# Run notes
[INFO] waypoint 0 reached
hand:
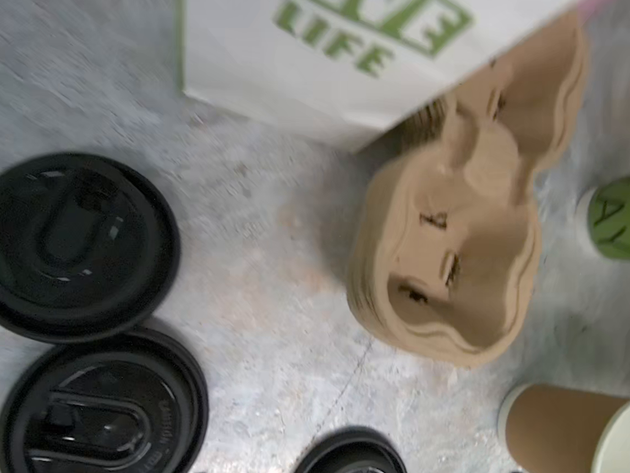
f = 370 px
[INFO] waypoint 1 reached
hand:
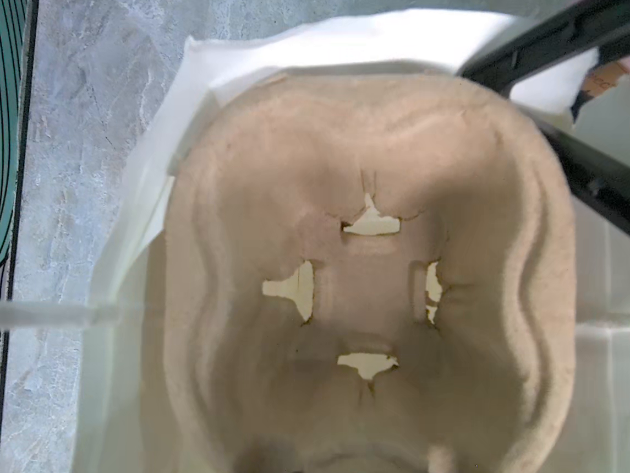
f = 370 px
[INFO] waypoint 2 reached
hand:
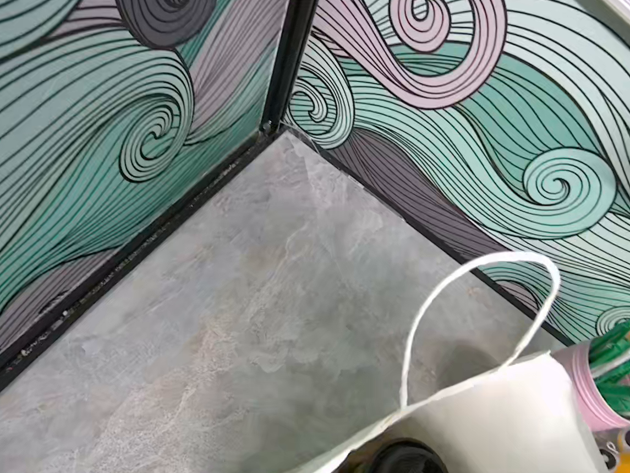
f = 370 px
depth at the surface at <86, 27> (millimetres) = 310
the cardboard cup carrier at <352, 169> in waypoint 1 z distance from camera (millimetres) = 111
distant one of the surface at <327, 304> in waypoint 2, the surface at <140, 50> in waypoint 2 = surface at <327, 304> in waypoint 2
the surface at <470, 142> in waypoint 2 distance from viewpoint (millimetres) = 562
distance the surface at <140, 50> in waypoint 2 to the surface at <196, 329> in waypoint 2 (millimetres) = 264
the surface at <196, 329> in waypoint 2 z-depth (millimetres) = 441
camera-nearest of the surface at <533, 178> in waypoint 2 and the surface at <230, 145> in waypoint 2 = surface at <533, 178> in waypoint 2
